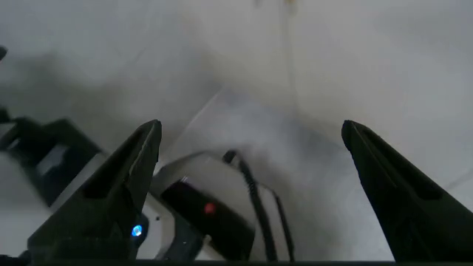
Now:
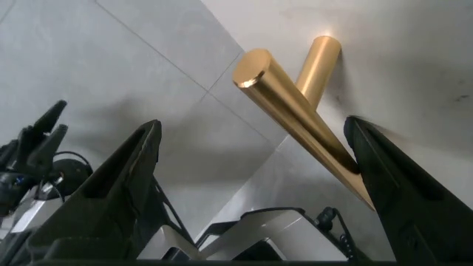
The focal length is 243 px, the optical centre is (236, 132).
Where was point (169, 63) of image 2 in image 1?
[96, 29]
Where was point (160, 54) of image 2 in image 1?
[89, 18]
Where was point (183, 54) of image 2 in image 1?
[111, 22]
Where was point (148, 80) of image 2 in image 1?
[74, 41]
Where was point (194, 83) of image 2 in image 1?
[118, 51]
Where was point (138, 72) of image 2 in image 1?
[65, 31]
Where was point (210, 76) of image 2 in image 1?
[133, 47]
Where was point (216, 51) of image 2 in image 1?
[139, 26]
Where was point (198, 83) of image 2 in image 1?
[122, 52]
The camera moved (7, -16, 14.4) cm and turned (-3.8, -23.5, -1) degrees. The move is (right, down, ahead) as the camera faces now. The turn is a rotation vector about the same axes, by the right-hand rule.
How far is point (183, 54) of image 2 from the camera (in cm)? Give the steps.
Same point in image 1: (111, 22)
Lens distortion: small
Corrected for the turn = (111, 22) rotated by (3.8, 23.5, 1) degrees = (220, 14)
Parallax in y = 14 - 54 = -40 px
Pixels from centre = 14 - 132 = -118 px
Depth = (focal length × move down - pixels from centre × move ahead) / parallax = (243 × (-16) - (-118) × 14.4) / (-40) = (-3888 - (-1699.2)) / (-40) = -2188.8 / (-40) = 54.7 cm
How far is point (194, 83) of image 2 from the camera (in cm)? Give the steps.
Same point in image 1: (118, 51)
Lens distortion: small
Corrected for the turn = (118, 51) rotated by (3.8, 23.5, 1) degrees = (226, 41)
Parallax in y = 41 - 83 = -42 px
Pixels from centre = 41 - 132 = -91 px
Depth = (focal length × move down - pixels from centre × move ahead) / parallax = (243 × (-16) - (-91) × 14.4) / (-42) = (-3888 - (-1310.4)) / (-42) = -2577.6 / (-42) = 61.4 cm
